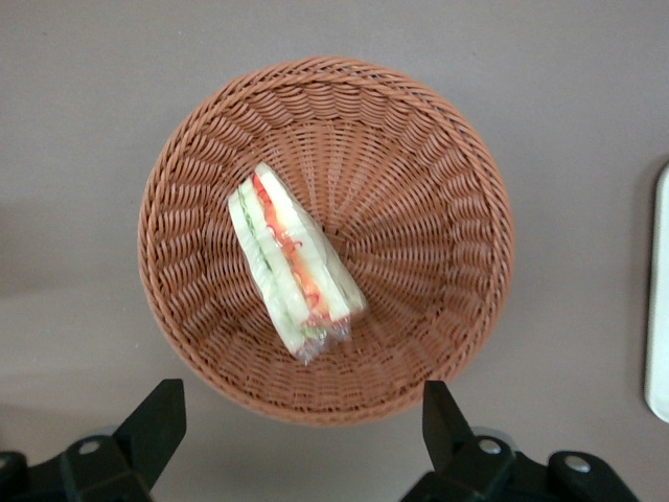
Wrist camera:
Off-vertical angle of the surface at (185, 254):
27°
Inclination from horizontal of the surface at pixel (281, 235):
41°
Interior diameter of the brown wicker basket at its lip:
27.2 centimetres
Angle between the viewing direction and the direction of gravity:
12°
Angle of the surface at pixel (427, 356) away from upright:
30°
